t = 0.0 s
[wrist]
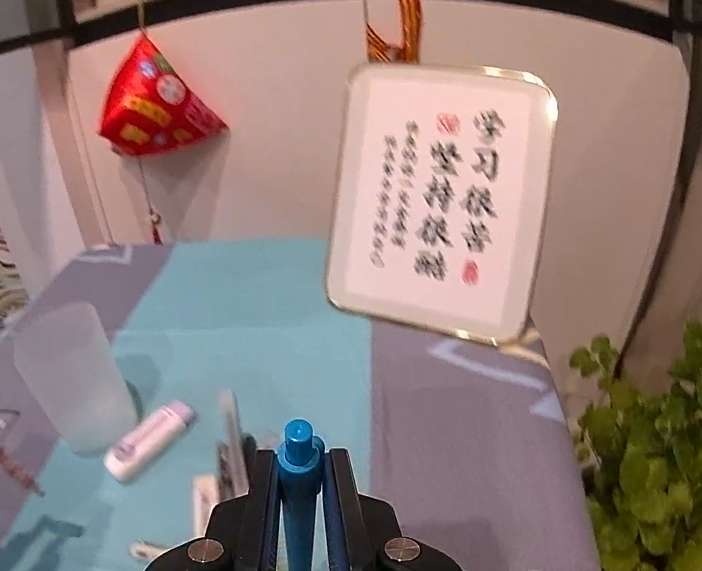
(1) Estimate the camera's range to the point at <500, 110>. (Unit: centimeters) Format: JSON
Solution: {"value_cm": 36.6}
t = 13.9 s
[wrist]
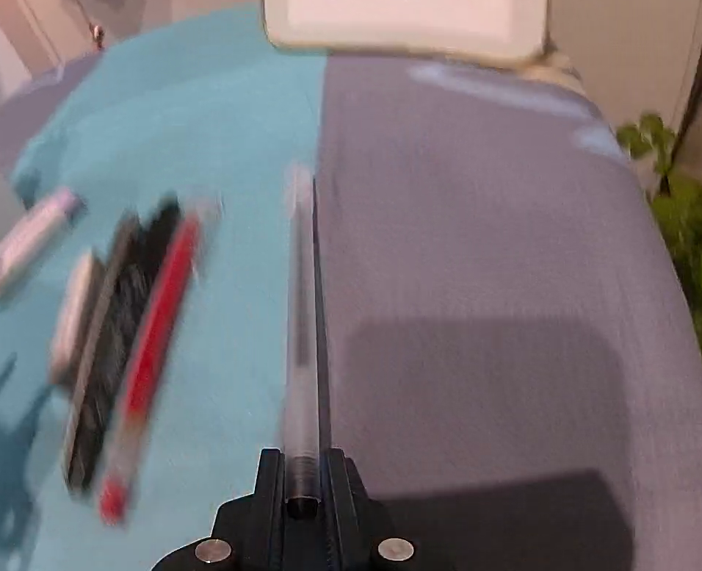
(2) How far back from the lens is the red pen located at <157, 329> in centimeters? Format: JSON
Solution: {"value_cm": 16.1}
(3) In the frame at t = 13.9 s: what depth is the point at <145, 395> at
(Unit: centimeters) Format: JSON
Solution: {"value_cm": 14.6}
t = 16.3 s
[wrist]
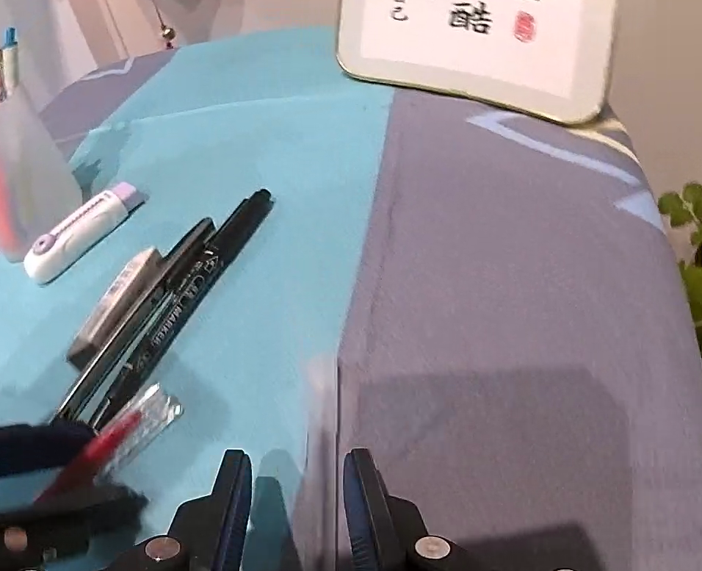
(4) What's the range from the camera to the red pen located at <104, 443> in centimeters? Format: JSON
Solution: {"value_cm": 13.7}
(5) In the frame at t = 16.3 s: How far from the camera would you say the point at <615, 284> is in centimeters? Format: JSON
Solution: {"value_cm": 17.3}
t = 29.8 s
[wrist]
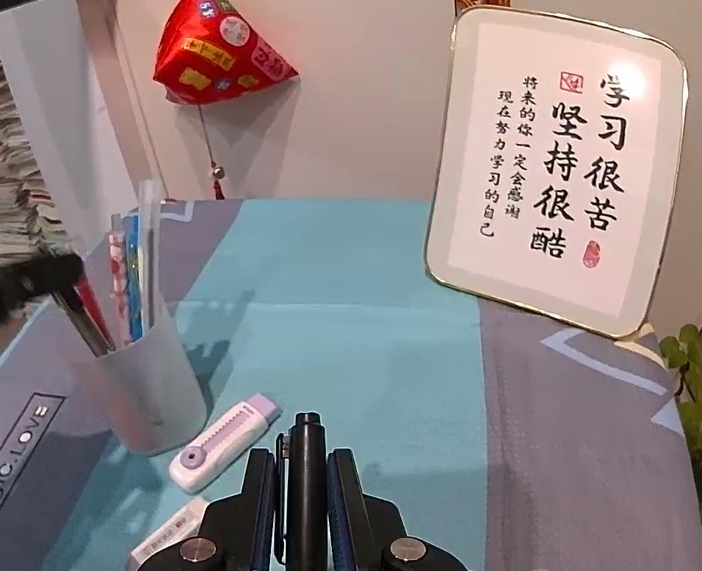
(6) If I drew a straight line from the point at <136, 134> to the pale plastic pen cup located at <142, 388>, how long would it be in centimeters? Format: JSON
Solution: {"value_cm": 64.0}
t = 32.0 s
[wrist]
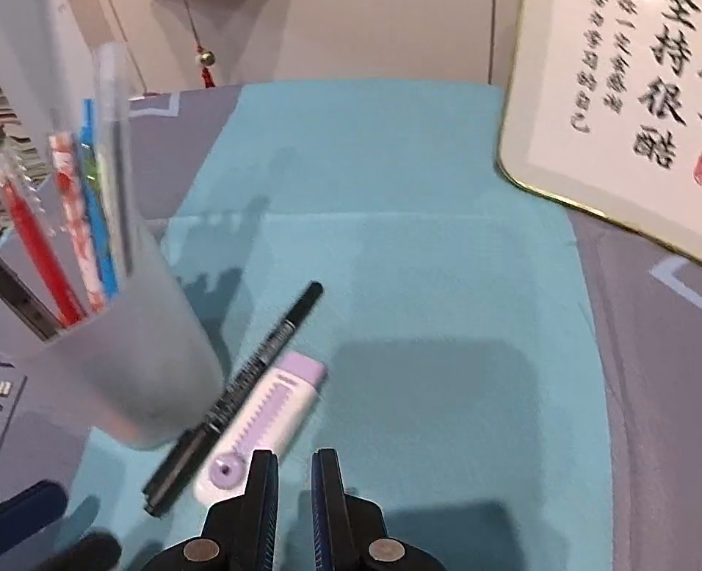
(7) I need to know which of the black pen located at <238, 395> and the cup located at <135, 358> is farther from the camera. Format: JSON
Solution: {"value": "black pen"}
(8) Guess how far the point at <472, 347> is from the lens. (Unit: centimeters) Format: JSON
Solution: {"value_cm": 21.1}
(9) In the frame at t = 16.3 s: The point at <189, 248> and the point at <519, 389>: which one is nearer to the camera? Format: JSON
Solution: {"value": "point at <519, 389>"}
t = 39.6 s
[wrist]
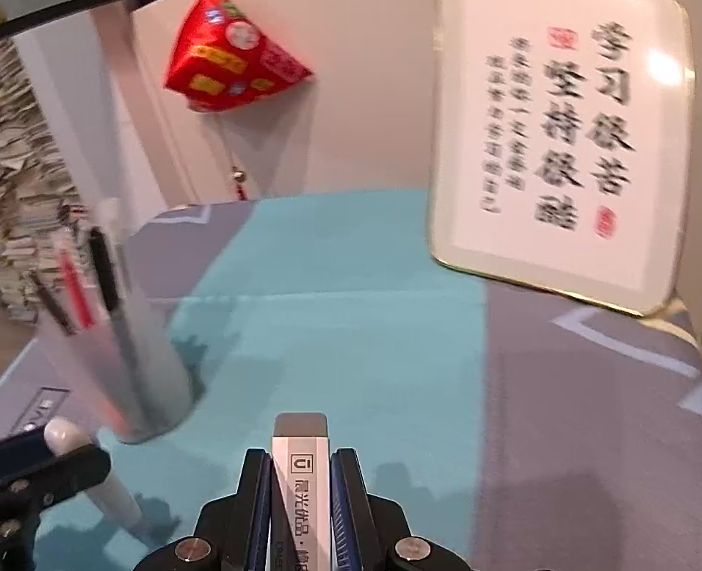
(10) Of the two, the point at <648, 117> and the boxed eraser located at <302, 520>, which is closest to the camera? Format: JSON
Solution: {"value": "boxed eraser located at <302, 520>"}
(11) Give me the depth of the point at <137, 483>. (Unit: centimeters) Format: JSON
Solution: {"value_cm": 23.2}
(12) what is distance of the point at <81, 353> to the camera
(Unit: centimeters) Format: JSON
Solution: {"value_cm": 21.2}
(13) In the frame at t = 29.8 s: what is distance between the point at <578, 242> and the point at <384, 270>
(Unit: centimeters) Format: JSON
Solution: {"value_cm": 16.9}
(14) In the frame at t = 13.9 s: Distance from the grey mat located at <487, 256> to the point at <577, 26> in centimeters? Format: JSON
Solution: {"value_cm": 60.1}
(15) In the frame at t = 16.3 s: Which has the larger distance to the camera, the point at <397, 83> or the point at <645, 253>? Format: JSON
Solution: {"value": "point at <397, 83>"}
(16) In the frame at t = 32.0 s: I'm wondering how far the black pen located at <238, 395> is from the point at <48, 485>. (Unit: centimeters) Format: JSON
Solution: {"value_cm": 9.6}
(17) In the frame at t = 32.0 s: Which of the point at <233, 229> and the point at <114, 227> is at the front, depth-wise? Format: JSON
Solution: {"value": "point at <114, 227>"}
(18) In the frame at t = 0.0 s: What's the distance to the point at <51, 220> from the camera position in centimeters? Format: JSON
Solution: {"value_cm": 73.5}
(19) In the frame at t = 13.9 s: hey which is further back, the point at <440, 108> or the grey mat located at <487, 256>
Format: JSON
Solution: {"value": "point at <440, 108>"}
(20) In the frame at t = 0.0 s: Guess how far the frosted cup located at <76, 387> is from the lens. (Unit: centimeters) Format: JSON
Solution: {"value_cm": 25.9}
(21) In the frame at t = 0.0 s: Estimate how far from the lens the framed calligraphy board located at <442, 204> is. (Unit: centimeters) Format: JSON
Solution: {"value_cm": 39.4}
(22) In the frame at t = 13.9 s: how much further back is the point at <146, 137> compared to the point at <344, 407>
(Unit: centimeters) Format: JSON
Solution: {"value_cm": 12.0}
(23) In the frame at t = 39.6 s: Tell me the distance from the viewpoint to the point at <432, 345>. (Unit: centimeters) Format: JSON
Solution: {"value_cm": 28.9}
